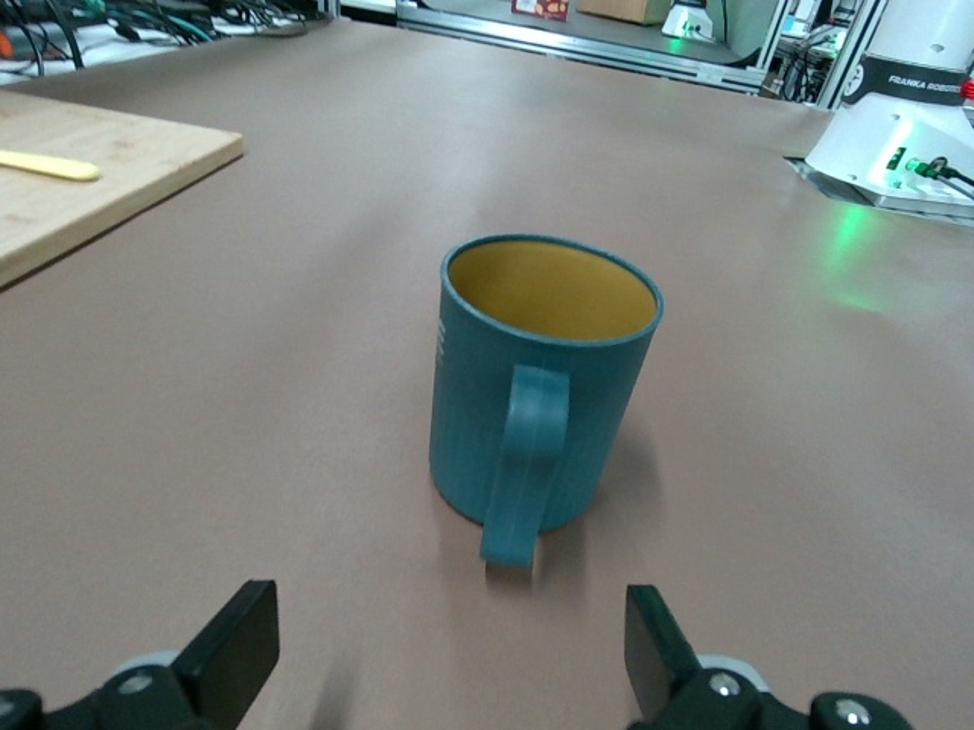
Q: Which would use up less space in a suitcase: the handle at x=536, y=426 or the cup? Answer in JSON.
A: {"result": "the handle"}
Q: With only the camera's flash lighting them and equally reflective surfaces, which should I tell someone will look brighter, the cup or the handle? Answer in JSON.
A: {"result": "the handle"}
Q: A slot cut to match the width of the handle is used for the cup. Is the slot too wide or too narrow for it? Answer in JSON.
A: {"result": "too narrow"}
